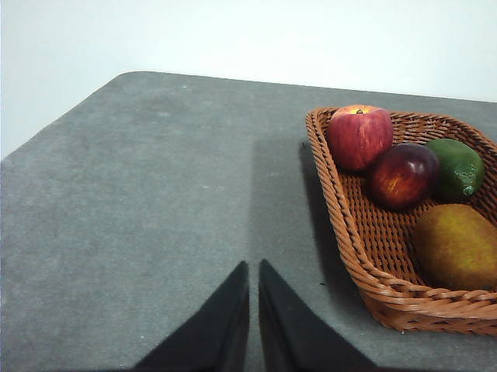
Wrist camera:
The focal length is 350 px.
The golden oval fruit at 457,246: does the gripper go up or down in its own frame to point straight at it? down
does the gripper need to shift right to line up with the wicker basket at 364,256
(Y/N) Y
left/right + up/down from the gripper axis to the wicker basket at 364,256 0.064 meters to the right; 0.041 meters down
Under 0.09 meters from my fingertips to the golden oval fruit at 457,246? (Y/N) N
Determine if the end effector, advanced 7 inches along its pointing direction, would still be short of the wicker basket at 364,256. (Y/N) N
